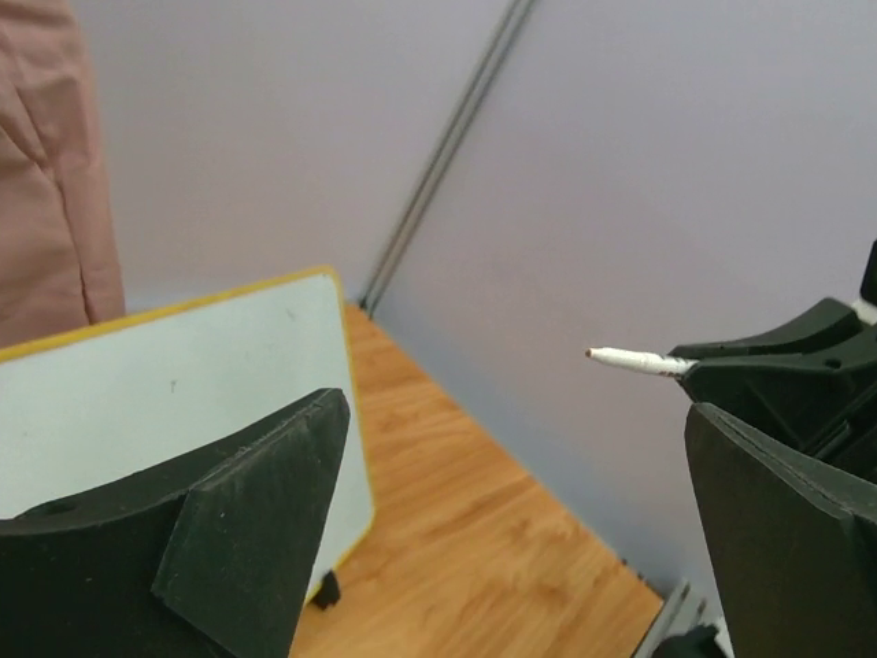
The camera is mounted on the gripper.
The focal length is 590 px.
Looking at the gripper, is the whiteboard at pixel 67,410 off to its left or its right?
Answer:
left
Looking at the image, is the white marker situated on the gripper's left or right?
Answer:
right
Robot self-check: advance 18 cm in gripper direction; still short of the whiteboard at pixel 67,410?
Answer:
Nope
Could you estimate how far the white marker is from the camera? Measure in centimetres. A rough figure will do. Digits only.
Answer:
27
